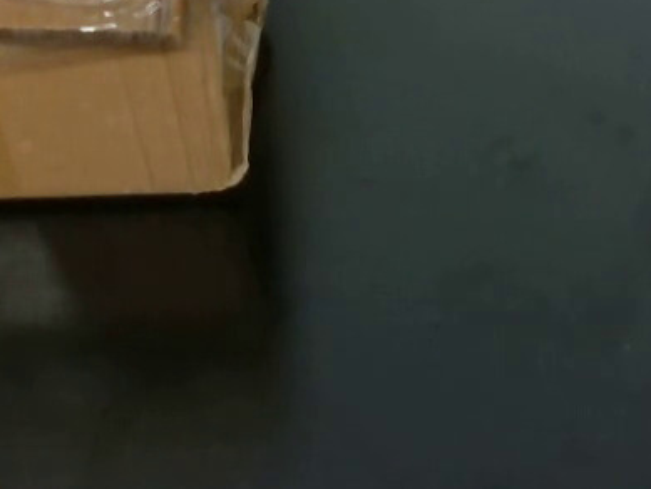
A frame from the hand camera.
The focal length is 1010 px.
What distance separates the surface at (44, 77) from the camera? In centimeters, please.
43.0 centimeters
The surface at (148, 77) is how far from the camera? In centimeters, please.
42.4 centimeters
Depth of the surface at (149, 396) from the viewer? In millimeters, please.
385 millimeters
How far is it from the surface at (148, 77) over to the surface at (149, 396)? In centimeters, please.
13.1 centimeters
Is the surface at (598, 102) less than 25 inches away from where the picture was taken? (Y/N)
Y
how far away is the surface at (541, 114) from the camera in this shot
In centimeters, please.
49.1 centimeters
